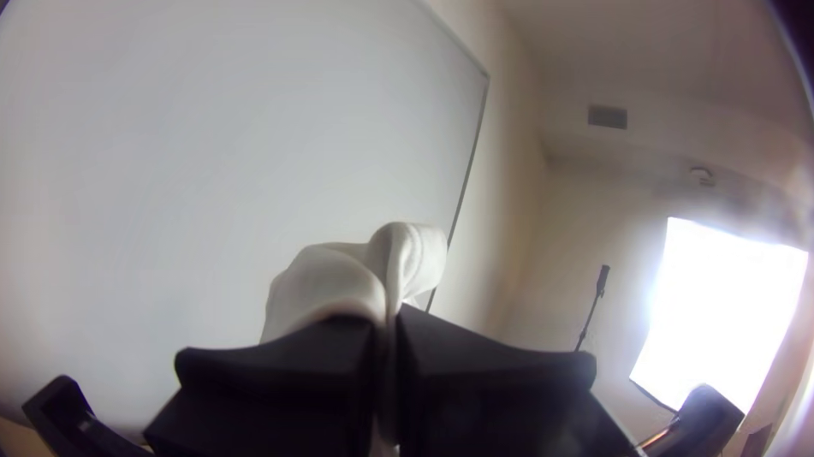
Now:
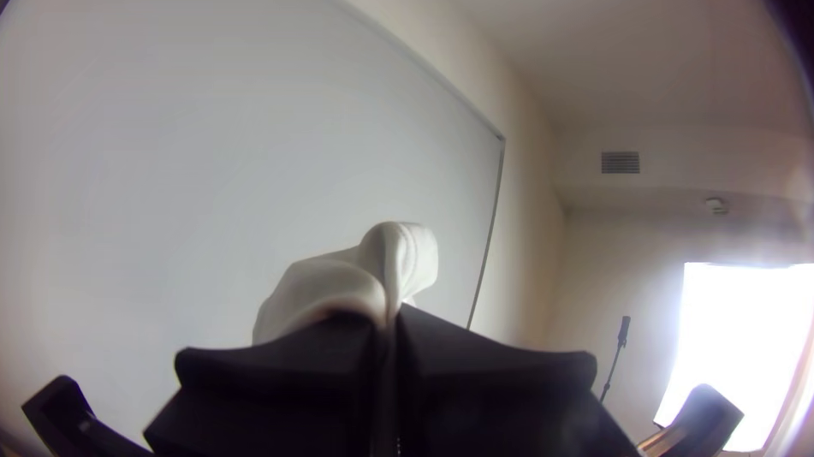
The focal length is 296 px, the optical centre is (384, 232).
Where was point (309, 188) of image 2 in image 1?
[282, 104]
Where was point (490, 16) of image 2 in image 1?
out of view
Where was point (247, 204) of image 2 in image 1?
[217, 119]
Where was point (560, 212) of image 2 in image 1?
[542, 159]
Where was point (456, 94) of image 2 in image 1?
[440, 26]
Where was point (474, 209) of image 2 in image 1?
[454, 140]
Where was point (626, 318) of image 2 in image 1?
[605, 268]
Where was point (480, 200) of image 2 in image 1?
[460, 132]
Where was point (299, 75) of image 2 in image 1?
out of view
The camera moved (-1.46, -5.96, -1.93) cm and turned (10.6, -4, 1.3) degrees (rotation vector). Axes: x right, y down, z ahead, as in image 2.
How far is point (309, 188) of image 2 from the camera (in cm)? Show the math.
Same point in image 1: (282, 104)
Lens distortion: too large to triangulate
Depth by eye: about 60.3 cm
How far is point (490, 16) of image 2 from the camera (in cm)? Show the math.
Same point in image 1: out of view, so can't triangulate
Depth by eye: about 95.0 cm
